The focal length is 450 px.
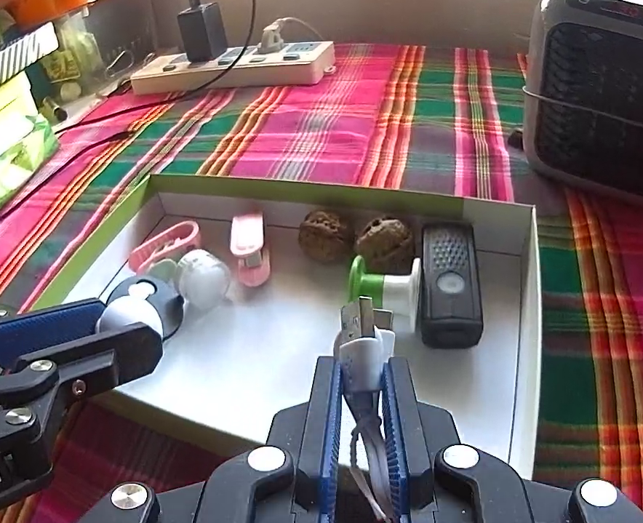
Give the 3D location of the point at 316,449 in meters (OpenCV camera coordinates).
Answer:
(-0.001, 0.036, 0.082)

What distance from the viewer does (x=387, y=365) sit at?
11.3 centimetres

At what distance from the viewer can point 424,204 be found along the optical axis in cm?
22.6

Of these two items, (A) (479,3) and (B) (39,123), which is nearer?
(B) (39,123)

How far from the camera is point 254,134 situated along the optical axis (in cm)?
36.7

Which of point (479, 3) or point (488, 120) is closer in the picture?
point (488, 120)

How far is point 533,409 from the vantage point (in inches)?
5.31

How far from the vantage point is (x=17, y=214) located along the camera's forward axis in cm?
34.7

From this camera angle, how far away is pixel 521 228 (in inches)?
8.43

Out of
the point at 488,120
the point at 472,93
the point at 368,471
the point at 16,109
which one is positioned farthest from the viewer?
the point at 16,109

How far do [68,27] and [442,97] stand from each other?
51.2 cm

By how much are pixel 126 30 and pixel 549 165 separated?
2.069ft

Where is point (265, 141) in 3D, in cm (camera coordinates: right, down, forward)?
(-4.7, -9.8, 35.6)

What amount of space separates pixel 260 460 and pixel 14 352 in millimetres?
115

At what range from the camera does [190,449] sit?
6.93 inches

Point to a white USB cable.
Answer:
(364, 353)

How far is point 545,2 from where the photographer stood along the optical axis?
0.208 m

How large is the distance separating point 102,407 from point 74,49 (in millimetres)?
558
